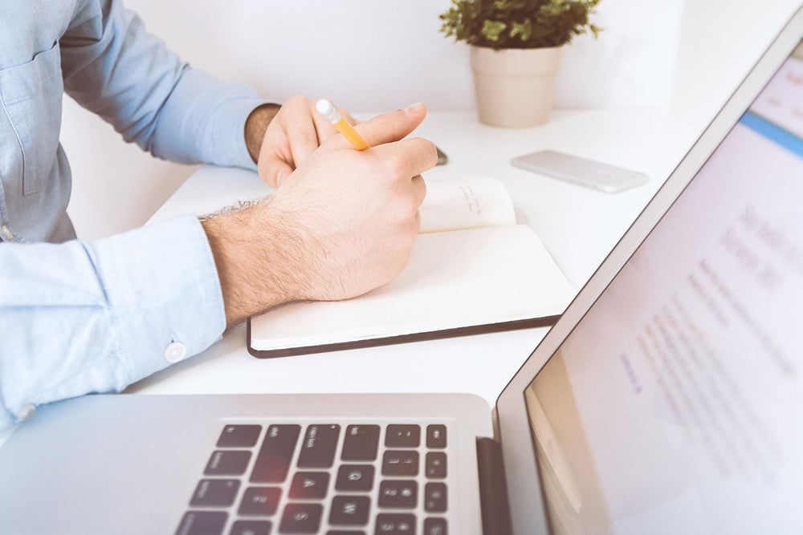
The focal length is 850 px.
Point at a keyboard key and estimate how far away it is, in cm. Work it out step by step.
Position in the image: (275, 454)
Edge pixels: (262, 482), (290, 424)
Apparent span = √((290 - 262)² + (482 - 424)²) = 64 px
Actual span ≈ 3.0 cm
Distance from the camera = focal length × actual span / apparent span = 850 × 3.0 / 64 = 39.8 cm
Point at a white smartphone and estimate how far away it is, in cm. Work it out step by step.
Position in the image: (581, 170)
Edge pixels: (511, 160), (646, 183)
Apparent span = √((646 - 511)² + (183 - 160)²) = 137 px
Actual span ≈ 12.0 cm
Distance from the camera = focal length × actual span / apparent span = 850 × 12.0 / 137 = 74.5 cm
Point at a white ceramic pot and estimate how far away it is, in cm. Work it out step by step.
Position in the image: (515, 84)
Edge pixels: (476, 92), (556, 76)
Apparent span = √((556 - 476)² + (92 - 76)²) = 82 px
Actual span ≈ 8.6 cm
Distance from the camera = focal length × actual span / apparent span = 850 × 8.6 / 82 = 89.1 cm
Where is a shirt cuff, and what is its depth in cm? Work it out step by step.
Position in the image: (160, 294)
Edge pixels: (158, 370), (163, 222)
Apparent span = √((163 - 158)² + (370 - 222)²) = 148 px
Actual span ≈ 8.4 cm
Distance from the camera = focal length × actual span / apparent span = 850 × 8.4 / 148 = 48.2 cm
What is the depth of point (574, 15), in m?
0.849
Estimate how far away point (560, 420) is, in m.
0.397
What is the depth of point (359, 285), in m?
0.529
